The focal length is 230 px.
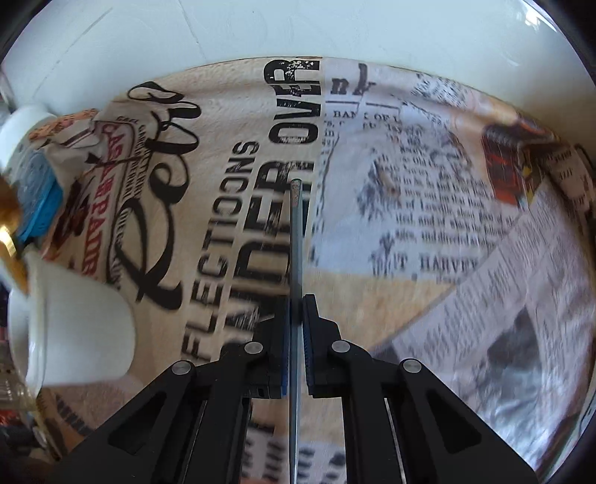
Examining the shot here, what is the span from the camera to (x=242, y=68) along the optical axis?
0.18 m

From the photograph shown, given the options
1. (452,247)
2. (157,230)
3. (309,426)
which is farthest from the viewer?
(157,230)

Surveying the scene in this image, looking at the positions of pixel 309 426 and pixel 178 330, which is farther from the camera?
pixel 178 330

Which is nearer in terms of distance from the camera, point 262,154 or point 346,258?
point 346,258

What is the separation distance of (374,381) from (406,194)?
153 mm

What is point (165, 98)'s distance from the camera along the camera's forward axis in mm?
214

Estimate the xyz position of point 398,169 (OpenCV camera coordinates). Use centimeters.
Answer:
(9.2, -6.6, 17.5)

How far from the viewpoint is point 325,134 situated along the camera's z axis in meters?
0.20

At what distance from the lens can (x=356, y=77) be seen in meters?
0.17

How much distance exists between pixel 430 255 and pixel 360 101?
17.1 cm

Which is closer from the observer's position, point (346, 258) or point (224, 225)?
point (346, 258)

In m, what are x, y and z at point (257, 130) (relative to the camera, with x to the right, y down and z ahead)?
(-0.034, -0.115, 0.208)

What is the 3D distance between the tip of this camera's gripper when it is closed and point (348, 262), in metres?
0.05

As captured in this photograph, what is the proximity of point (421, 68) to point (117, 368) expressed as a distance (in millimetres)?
410

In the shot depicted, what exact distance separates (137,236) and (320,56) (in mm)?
258

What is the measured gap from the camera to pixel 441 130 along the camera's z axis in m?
0.18

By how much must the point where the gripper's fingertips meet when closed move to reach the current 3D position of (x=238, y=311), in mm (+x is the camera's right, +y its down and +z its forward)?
(-38, 10, 27)

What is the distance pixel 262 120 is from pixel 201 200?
0.344ft

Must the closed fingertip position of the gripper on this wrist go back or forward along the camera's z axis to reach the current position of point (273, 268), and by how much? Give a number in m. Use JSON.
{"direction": "forward", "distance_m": 0.033}

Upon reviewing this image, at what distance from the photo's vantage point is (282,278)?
0.523ft

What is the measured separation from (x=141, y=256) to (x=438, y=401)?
0.23 m

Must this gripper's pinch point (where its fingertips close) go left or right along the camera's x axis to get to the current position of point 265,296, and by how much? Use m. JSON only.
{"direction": "left", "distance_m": 0.019}

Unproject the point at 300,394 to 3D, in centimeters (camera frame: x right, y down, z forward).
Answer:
(0.6, 9.6, 12.6)

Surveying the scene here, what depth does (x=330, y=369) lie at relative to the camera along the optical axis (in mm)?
68

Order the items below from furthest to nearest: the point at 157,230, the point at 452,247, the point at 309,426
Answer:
the point at 157,230 > the point at 452,247 > the point at 309,426

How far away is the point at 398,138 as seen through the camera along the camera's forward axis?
0.19 meters

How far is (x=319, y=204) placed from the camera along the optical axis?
0.17m
